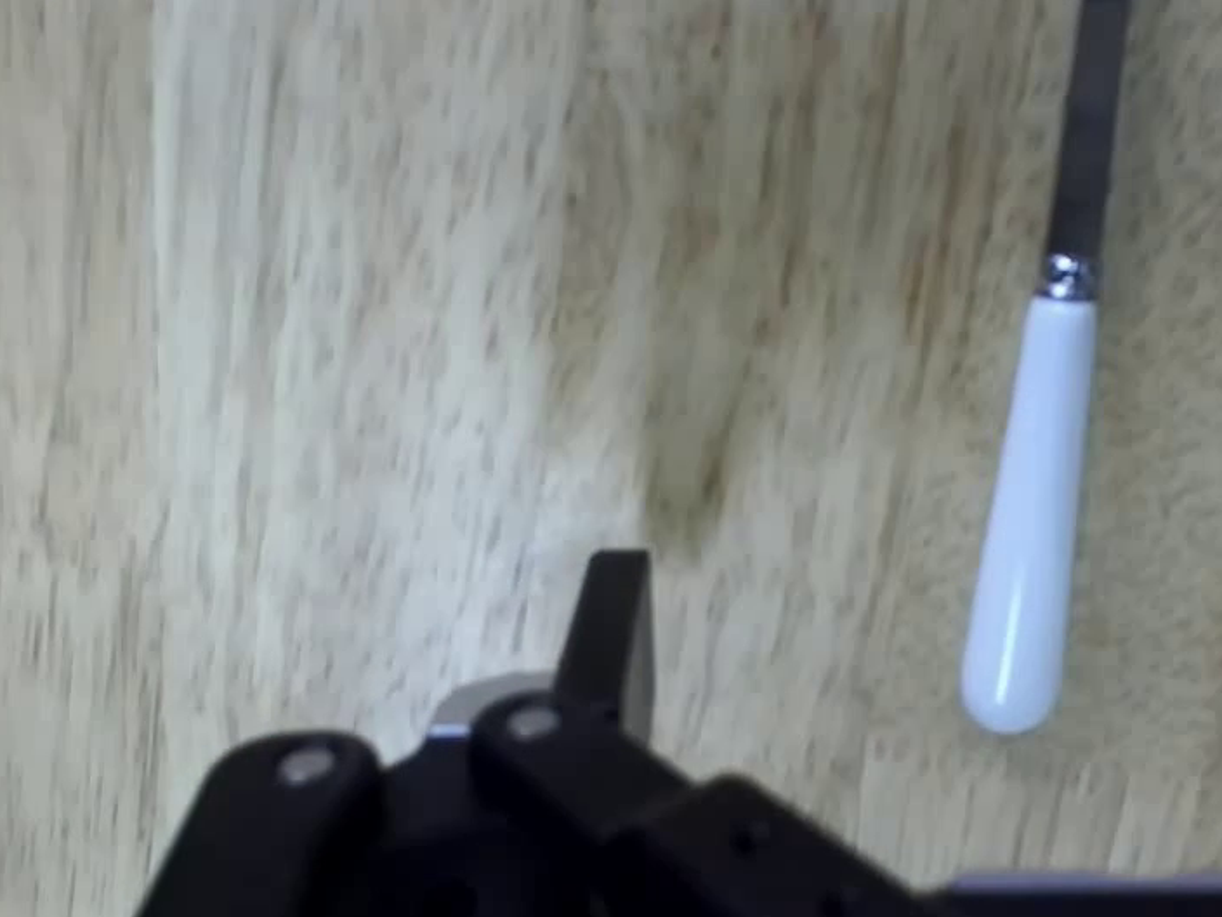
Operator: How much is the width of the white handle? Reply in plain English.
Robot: The white handle: about 1.1 centimeters.
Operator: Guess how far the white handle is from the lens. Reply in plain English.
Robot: Approximately 16.6 centimeters.
